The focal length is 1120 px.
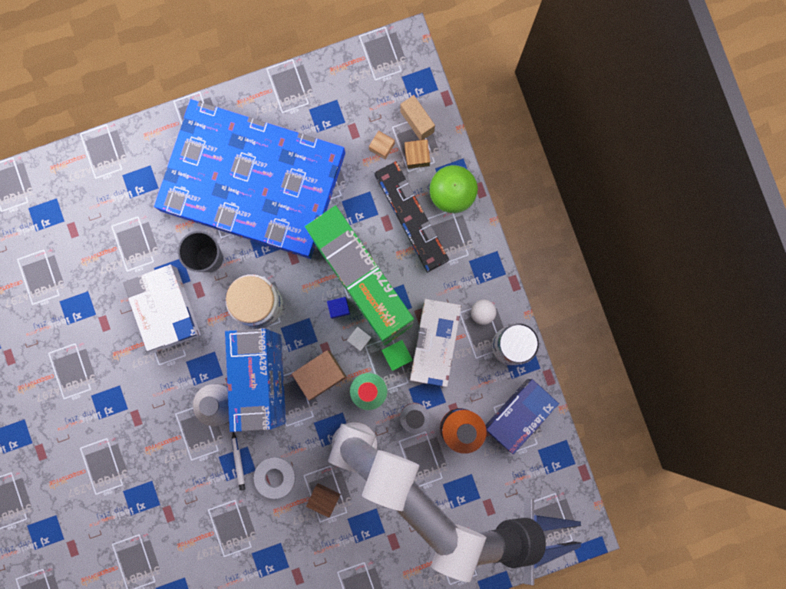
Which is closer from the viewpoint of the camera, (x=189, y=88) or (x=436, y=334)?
(x=436, y=334)

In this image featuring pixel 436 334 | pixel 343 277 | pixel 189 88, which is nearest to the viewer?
pixel 343 277

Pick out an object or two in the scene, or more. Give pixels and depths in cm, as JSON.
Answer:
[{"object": "jar", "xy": [254, 301], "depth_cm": 179.5}]

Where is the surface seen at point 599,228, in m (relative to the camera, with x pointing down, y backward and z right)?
(-0.140, -2.373, 0.440)

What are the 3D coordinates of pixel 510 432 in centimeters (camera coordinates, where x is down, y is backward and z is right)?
(22.6, -182.2, 19.2)

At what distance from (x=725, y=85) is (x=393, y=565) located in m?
0.96

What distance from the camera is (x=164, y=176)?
6.174ft

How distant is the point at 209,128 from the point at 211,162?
0.06 m

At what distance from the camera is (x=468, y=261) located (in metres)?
1.92

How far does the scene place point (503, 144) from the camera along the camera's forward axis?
2.67 metres

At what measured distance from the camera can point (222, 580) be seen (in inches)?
74.09

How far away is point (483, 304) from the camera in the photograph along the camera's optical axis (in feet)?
6.16

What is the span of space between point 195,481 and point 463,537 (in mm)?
591

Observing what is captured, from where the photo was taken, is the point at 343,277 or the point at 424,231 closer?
the point at 343,277

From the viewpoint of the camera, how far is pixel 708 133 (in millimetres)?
1526

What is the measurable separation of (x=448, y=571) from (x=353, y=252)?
18.92 inches

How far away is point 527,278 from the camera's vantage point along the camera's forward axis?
264.4 cm

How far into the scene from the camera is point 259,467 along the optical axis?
6.159ft
